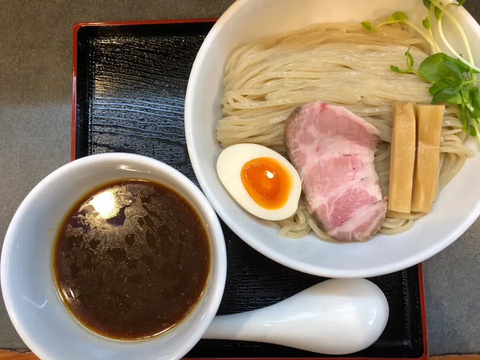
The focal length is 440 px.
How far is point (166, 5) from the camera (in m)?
0.333
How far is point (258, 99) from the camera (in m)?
0.294
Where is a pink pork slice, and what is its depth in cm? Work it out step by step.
Pixel: (337, 168)
Edges: (312, 102), (364, 240)
Size in pixels = sqrt((364 - 312)^2 + (240 - 102)^2) = 147 px
Actual size: about 9.3 cm
Depth = focal length * actual size / size in pixels = 440 * 9.3 / 147 = 27.8 cm
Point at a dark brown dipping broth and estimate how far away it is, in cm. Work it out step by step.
Pixel: (131, 259)
Edges: (92, 330), (169, 189)
Size in pixels = sqrt((169 - 92)^2 + (330 - 189)^2) = 161 px
Actual size: about 8.9 cm
Depth = focal length * actual size / size in pixels = 440 * 8.9 / 161 = 24.3 cm
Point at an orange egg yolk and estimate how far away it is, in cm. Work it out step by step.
Pixel: (267, 182)
Edges: (249, 161), (284, 204)
Size in pixels = sqrt((284 - 249)^2 + (204 - 161)^2) = 55 px
Actual size: about 3.4 cm
Depth = focal length * actual size / size in pixels = 440 * 3.4 / 55 = 27.2 cm
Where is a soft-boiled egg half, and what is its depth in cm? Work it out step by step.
Pixel: (259, 180)
Edges: (222, 151), (296, 209)
Size in pixels = sqrt((296 - 222)^2 + (209 - 151)^2) = 94 px
Actual size: about 5.8 cm
Depth = focal length * actual size / size in pixels = 440 * 5.8 / 94 = 27.1 cm
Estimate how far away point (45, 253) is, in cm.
24.1
